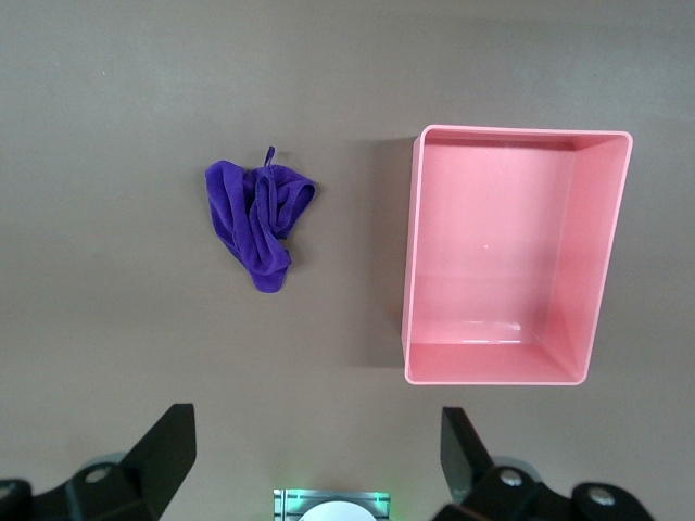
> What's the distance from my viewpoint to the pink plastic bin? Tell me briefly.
Maybe 59.1 cm.
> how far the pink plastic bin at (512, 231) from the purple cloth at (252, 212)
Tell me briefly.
Roughly 35.8 cm.
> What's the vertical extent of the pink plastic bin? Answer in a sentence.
It stands 9.6 cm high.
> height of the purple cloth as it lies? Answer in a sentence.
It stands 5.1 cm high.
